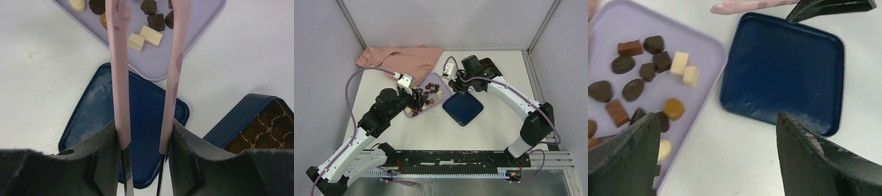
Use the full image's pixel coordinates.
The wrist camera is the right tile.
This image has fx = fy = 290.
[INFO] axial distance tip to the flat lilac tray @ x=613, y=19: 29 centimetres.
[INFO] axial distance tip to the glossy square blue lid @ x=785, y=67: 23 centimetres.
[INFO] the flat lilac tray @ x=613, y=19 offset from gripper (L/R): Left by 17 centimetres.
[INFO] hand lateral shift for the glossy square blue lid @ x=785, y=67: Right by 11 centimetres.
